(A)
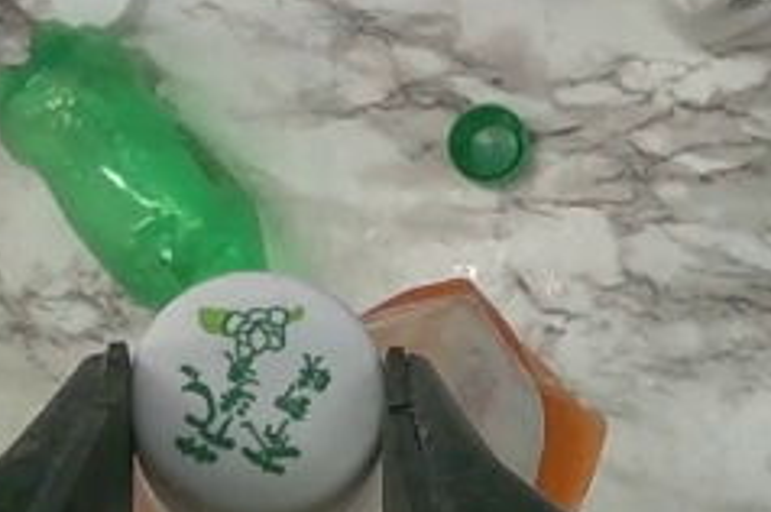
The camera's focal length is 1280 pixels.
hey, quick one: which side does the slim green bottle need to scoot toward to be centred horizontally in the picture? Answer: right
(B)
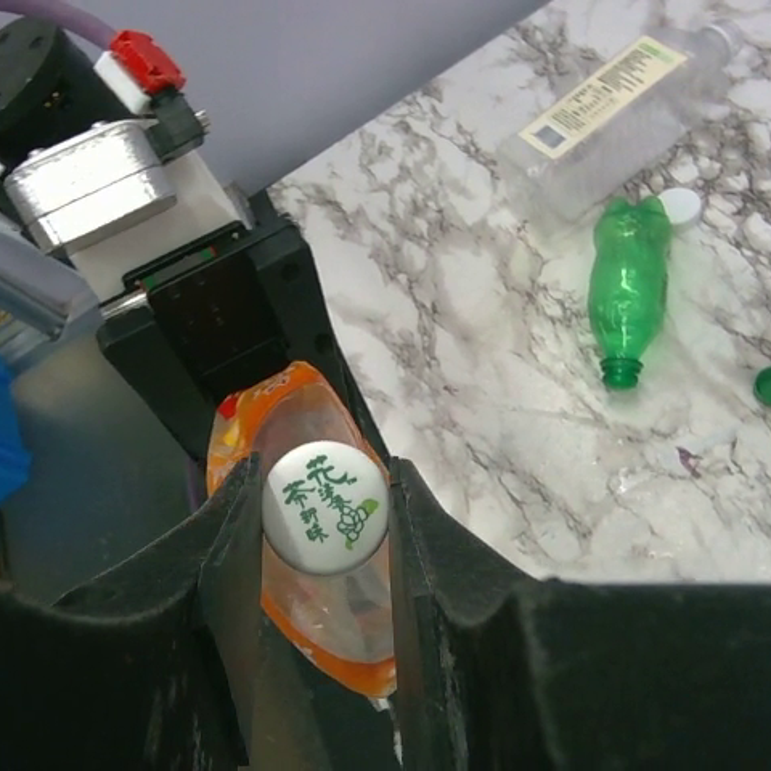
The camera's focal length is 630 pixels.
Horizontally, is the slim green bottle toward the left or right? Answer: right
